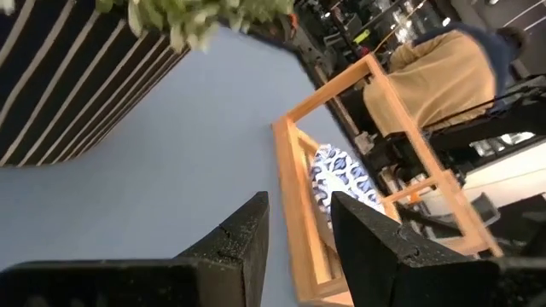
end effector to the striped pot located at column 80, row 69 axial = 0.014 meters.
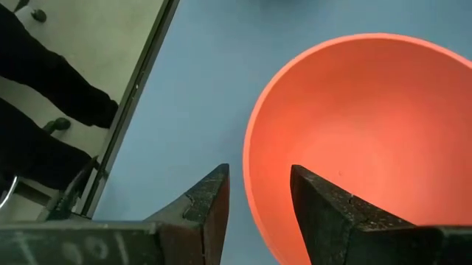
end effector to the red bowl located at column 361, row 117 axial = 0.087 meters.
